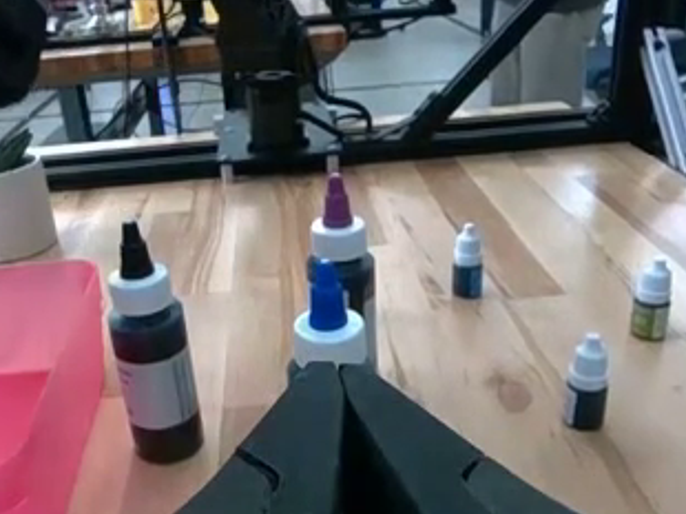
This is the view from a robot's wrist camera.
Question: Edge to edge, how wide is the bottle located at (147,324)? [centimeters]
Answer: Approximately 3.3 centimeters.

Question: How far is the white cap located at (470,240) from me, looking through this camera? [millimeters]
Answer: Approximately 462 millimeters.

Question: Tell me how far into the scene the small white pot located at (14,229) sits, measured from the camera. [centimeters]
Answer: Approximately 58.8 centimeters.

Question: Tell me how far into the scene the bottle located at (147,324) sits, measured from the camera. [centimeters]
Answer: Approximately 32.1 centimeters.

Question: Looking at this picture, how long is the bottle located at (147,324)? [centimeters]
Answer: Approximately 11.8 centimeters.

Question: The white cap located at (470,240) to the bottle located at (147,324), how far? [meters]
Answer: Approximately 0.234 meters.

